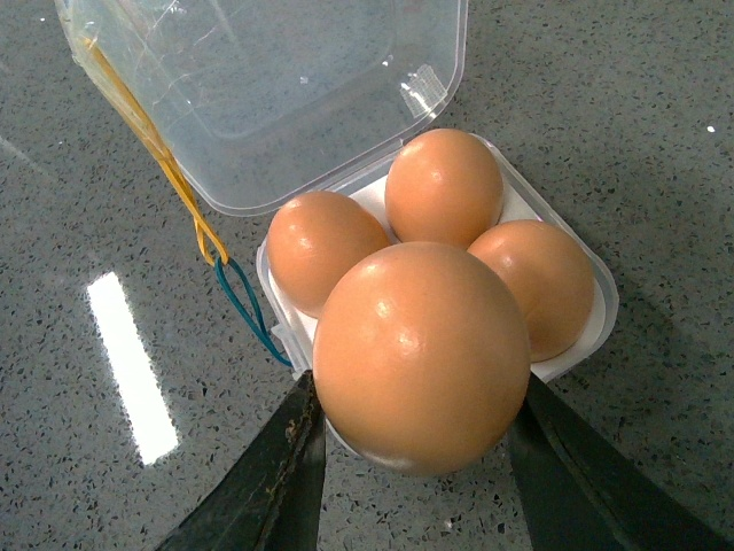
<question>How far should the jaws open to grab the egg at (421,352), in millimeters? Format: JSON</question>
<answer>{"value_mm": 39}</answer>
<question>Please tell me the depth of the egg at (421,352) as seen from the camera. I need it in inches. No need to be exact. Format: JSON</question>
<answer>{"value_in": 3}</answer>
